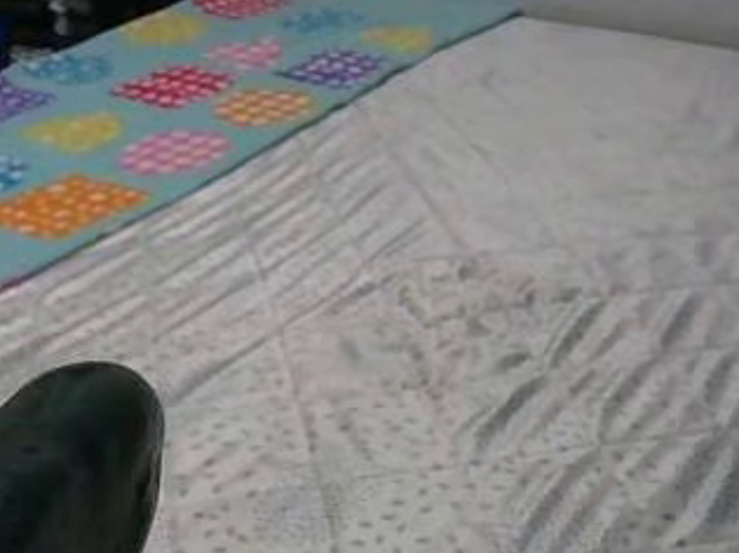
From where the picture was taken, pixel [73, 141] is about 46.7 inches away.
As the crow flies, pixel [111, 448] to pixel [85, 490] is 0.3 inches.
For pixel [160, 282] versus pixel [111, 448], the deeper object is pixel [160, 282].
